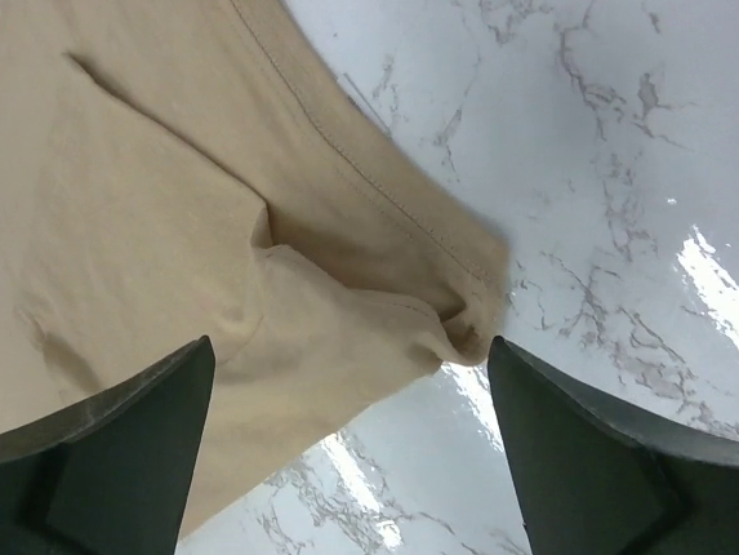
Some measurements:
Comparing point (522, 131) with point (292, 279), the object at greater depth is point (292, 279).
Comparing point (23, 44) with point (529, 369), the object at greater depth is point (23, 44).
Comparing point (99, 334) with point (735, 337), the object at greater depth is point (99, 334).
The depth of point (430, 343) is 7.7 inches.
